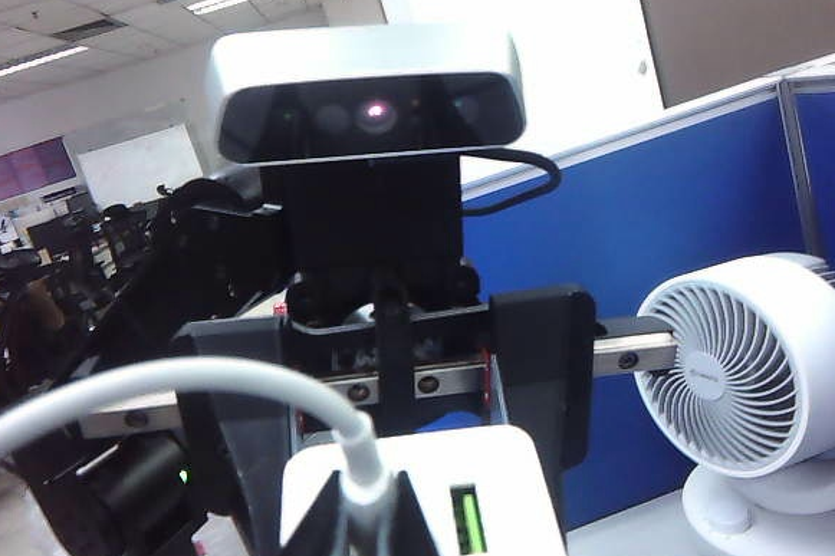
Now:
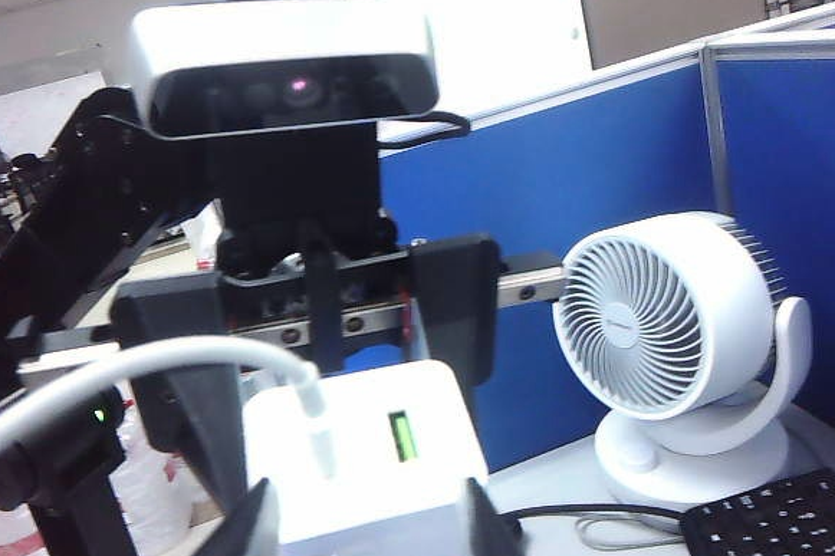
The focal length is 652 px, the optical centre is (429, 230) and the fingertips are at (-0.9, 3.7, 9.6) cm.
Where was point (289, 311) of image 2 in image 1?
[359, 365]
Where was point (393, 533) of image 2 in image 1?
out of view
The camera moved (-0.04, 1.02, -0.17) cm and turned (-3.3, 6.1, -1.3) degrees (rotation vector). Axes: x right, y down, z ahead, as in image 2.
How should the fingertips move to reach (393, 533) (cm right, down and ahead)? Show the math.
Same point in image 1: out of view, so can't triangulate
Depth ~ 11.3 cm
Right of the camera = (x - centre x) * depth / focal length = (393 - 429) * 11.3 / 652 = -0.6 cm
Down from the camera = (y - centre y) * depth / focal length = (533 - 230) * 11.3 / 652 = 5.3 cm
From the fingertips = (right, down, depth) - fingertips = (-0.6, 5.3, 11.3) - (-0.9, 3.7, 9.6) = (0.3, 1.6, 1.7) cm
Would the fingertips close on that exact spot? no
